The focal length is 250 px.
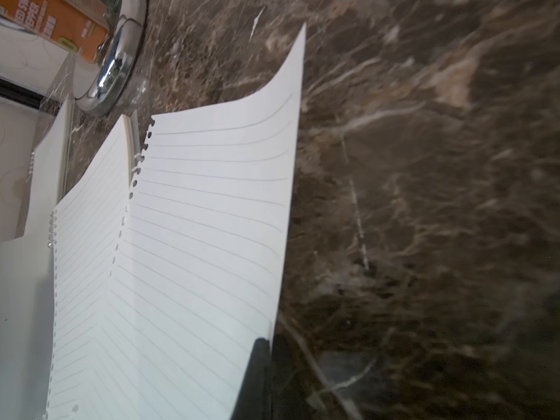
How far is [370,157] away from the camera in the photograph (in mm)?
90

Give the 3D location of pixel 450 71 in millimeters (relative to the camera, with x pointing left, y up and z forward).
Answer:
(-54, 41, 80)

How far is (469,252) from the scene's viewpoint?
0.231 feet

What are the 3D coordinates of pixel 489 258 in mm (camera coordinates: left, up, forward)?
(-55, -12, 68)

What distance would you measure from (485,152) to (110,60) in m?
0.301

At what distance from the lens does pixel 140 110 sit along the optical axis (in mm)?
215

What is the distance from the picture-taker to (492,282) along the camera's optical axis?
0.219ft

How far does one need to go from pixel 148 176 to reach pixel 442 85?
0.182 meters

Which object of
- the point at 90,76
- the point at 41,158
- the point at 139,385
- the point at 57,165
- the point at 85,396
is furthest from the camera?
the point at 41,158

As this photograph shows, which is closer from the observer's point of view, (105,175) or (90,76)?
(105,175)

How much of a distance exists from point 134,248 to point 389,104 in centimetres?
17.5

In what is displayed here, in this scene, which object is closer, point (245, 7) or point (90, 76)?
point (245, 7)

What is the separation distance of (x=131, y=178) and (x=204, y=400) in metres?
0.161

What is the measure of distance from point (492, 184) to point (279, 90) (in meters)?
0.091

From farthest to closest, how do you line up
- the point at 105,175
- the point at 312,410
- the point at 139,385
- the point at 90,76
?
the point at 90,76 → the point at 105,175 → the point at 139,385 → the point at 312,410

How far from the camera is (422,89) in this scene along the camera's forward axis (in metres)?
0.084

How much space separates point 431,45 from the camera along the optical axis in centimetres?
8.4

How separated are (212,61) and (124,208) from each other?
4.98 inches

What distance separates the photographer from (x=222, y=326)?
0.114m

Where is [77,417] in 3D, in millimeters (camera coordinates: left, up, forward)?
(156, -149, 182)

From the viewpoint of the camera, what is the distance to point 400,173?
0.084m

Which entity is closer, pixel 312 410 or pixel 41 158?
pixel 312 410

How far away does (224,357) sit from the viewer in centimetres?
11.1
